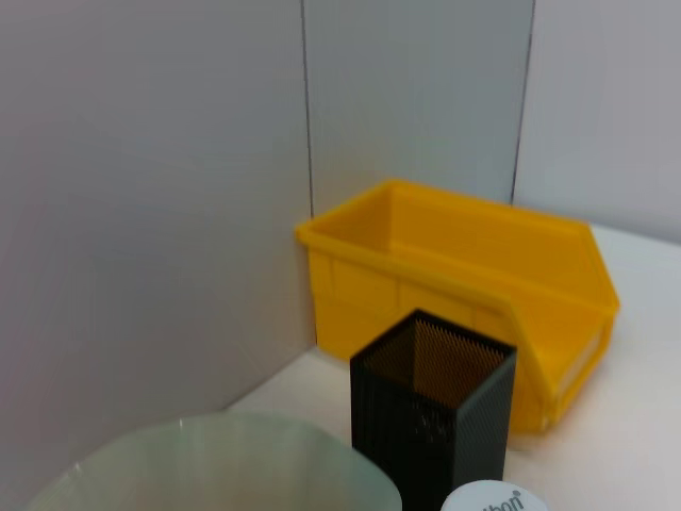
* **the spot at <123, 279> z-depth:** 0.39 metres
* **proximity winner the spot at <505, 361> vs the spot at <348, 147>:** the spot at <505, 361>
* **lens-to-spot at <527, 318> distance:** 0.55 metres
* **depth reading for the spot at <16, 236>:** 0.33 metres
* **depth reading for the spot at <67, 209>:** 0.35 metres
* **measured depth of the spot at <98, 32>:** 0.34 metres
